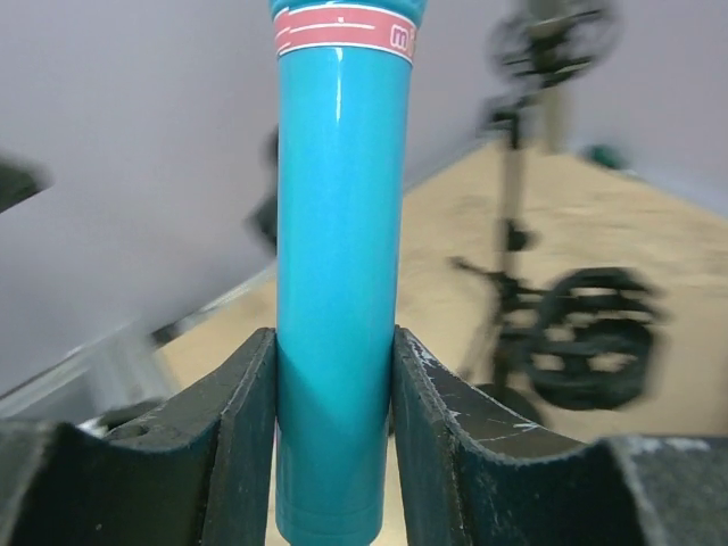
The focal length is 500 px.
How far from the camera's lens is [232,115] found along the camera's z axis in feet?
2.102

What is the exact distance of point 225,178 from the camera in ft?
2.236

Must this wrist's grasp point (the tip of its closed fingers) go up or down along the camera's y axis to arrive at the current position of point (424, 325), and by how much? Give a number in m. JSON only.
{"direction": "down", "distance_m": 0.039}

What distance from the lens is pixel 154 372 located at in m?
0.641

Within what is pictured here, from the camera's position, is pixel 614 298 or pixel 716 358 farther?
pixel 716 358

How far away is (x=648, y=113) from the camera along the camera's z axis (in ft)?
2.348

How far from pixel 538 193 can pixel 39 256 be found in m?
0.696

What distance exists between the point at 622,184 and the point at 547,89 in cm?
39.1

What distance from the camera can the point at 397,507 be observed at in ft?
1.580

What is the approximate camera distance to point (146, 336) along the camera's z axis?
69.6cm

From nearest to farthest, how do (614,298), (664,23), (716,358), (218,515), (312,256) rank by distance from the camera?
(218,515) → (312,256) → (614,298) → (716,358) → (664,23)

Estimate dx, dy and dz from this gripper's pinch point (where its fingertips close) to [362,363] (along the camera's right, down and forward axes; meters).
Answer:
(0.009, -0.006, -0.024)

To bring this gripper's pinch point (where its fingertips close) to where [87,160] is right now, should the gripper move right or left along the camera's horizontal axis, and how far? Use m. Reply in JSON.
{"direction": "left", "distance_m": 0.316}

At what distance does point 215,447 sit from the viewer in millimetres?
70

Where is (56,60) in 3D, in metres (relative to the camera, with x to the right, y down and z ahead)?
(-0.320, -0.220, 0.495)

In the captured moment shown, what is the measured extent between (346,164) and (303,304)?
0.035 meters

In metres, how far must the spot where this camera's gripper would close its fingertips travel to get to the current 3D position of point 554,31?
0.378

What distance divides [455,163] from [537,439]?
82.9 cm

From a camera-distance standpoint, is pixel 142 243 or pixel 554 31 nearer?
pixel 554 31

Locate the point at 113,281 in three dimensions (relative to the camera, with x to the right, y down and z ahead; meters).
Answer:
(-0.345, 0.012, 0.660)

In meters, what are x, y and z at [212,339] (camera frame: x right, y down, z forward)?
(-0.210, 0.092, 0.670)

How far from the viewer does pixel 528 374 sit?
0.333 metres

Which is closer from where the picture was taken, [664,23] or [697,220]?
[664,23]

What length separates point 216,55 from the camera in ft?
1.933

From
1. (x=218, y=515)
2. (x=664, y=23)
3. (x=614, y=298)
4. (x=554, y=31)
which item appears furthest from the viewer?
(x=664, y=23)

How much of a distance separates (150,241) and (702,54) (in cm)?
74.0

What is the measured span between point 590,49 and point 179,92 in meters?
0.445
